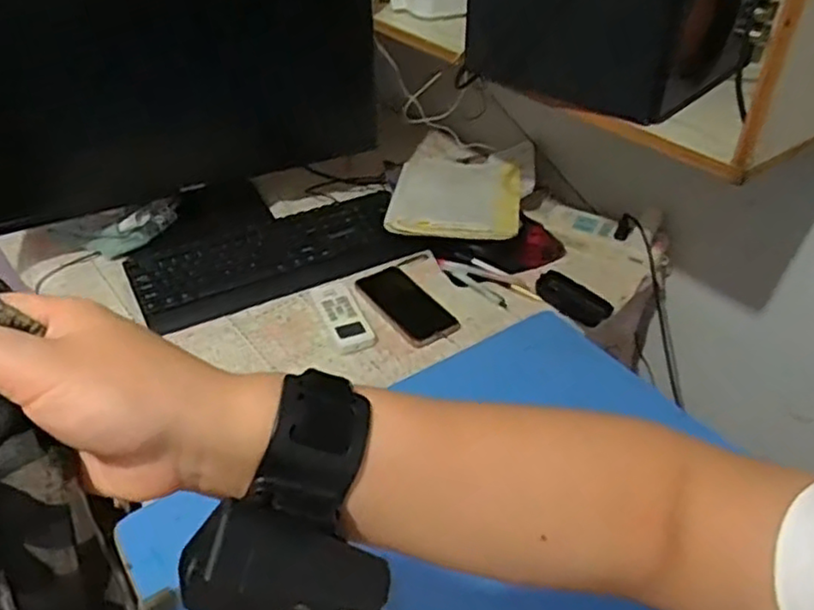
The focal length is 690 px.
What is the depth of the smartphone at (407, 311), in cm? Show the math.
Edge pixels: (376, 272), (441, 338)
Actual span across the line of sight ~ 13.3 cm
Span in pixels = sqrt((441 - 376)**2 + (338 - 272)**2) = 93 px
Depth = focal length * actual span / span in pixels = 690 * 13.3 / 93 = 98.7 cm
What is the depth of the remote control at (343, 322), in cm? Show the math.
Edge pixels: (324, 285), (361, 349)
Actual span across the line of sight ~ 10.3 cm
Span in pixels = sqrt((361 - 324)**2 + (349 - 285)**2) = 74 px
Depth = focal length * actual span / span in pixels = 690 * 10.3 / 74 = 96.0 cm
